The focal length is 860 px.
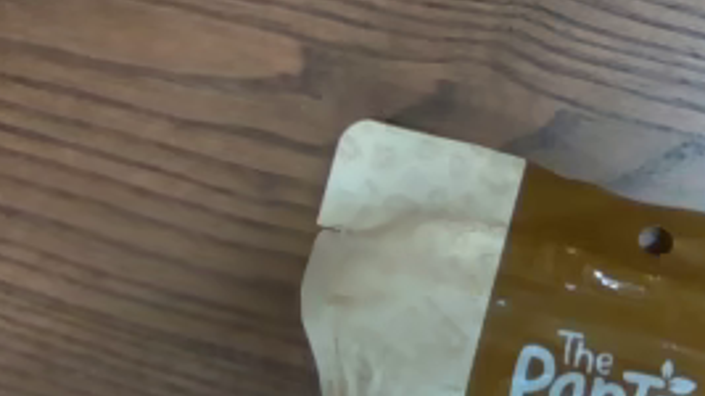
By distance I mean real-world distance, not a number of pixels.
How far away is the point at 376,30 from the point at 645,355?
0.10 meters

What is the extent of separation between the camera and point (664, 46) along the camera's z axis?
0.681ft

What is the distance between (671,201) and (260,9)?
0.12 meters

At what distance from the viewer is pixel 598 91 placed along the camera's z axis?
211mm

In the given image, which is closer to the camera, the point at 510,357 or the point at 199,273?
the point at 510,357

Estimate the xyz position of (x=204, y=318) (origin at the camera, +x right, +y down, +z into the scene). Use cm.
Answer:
(-3.9, 3.3, 23.4)

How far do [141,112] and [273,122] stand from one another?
3.6cm

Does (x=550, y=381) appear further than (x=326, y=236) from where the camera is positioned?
No

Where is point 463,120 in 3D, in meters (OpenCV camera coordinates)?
(0.028, -0.019, 0.218)

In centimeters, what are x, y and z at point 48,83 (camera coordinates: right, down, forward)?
(-8.1, -3.0, 24.4)

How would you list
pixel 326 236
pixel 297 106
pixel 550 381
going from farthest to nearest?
pixel 297 106 → pixel 326 236 → pixel 550 381

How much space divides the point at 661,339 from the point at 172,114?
0.14 m

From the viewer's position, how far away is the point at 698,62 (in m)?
0.21

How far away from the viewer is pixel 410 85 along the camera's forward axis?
0.22m

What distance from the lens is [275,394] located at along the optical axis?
229mm

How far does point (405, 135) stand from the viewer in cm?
20.8

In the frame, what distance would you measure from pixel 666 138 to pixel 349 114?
0.260ft

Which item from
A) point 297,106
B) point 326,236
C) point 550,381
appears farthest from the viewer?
point 297,106

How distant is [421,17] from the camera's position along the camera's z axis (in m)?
0.22

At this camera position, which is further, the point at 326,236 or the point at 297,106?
the point at 297,106

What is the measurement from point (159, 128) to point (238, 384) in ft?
0.23

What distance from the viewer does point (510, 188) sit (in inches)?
7.77

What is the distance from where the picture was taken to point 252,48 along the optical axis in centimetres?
23.1
